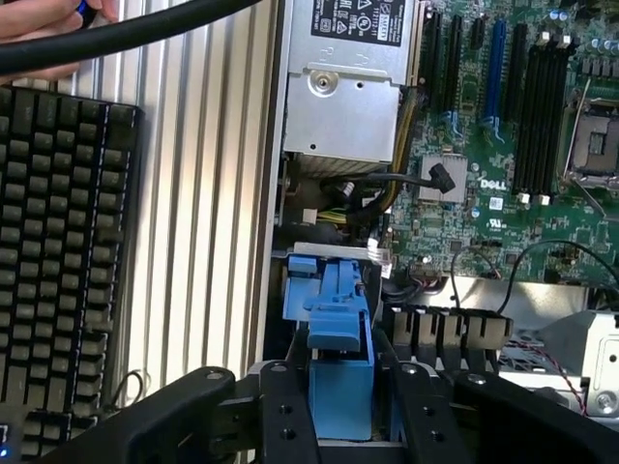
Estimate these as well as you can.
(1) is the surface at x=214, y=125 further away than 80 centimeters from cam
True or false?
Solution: False.
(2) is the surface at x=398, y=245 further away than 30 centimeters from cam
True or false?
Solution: True.
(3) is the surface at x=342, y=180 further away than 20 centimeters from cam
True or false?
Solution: True.
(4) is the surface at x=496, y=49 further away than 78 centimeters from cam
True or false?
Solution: False.
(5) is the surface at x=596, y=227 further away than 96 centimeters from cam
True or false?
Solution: False.
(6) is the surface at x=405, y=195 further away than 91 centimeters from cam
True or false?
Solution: False.
